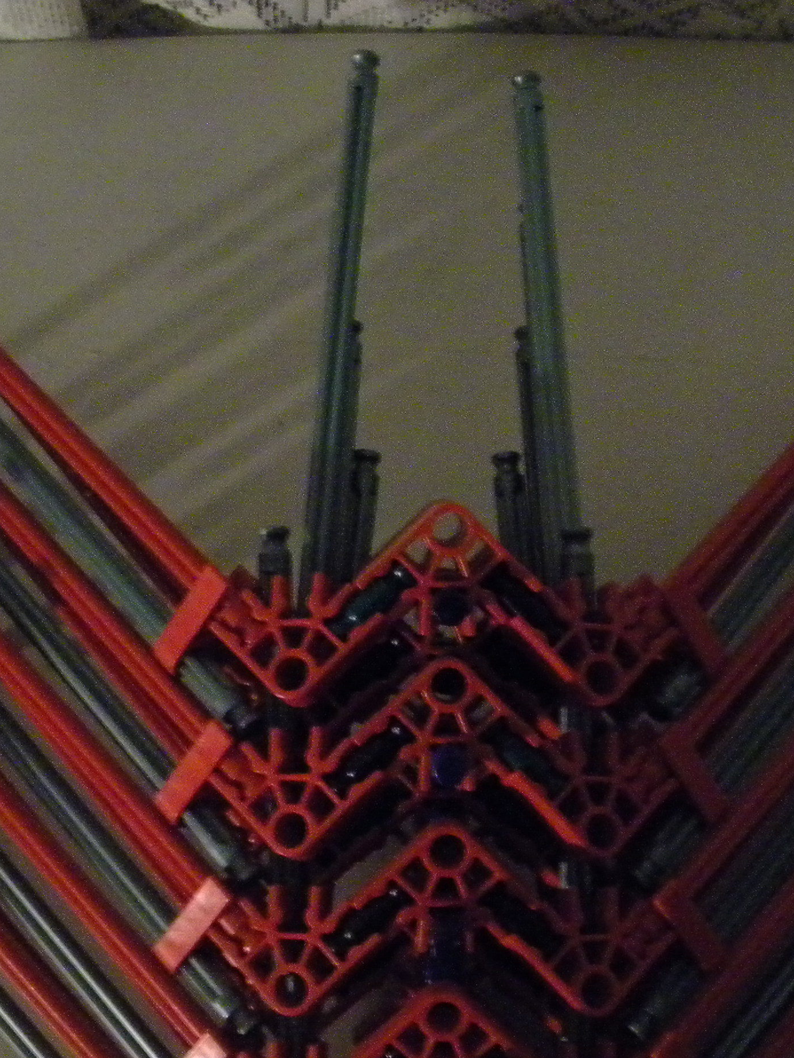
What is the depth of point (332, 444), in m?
0.331
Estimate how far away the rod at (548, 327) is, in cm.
33.6
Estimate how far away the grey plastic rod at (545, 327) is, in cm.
33.6
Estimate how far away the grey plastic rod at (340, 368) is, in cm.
33.4
